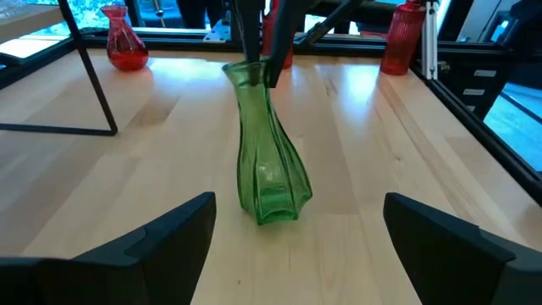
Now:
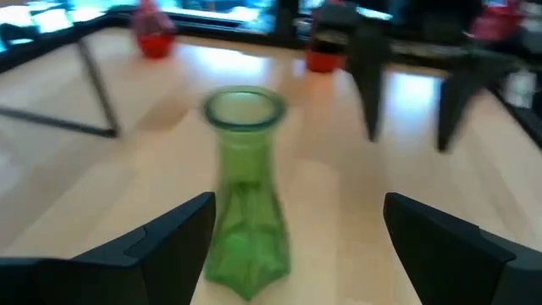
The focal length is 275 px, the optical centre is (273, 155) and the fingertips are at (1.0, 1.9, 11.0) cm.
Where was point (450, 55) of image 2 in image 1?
[377, 46]
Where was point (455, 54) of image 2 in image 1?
[380, 45]
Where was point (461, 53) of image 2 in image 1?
[384, 44]
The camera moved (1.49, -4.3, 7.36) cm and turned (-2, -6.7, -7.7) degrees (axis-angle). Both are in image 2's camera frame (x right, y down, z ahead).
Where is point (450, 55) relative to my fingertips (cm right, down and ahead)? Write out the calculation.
In image 1: (377, 46)
Lens distortion: too large to triangulate
Depth: about 21.4 cm
Right of the camera: about 14.0 cm
Down from the camera: about -7.9 cm
From the fingertips = (right, down, depth) - fingertips = (14.0, -7.9, 21.4) - (1.0, 1.9, 11.0) = (13.0, -9.8, 10.4) cm
Is that point where the fingertips would close? no
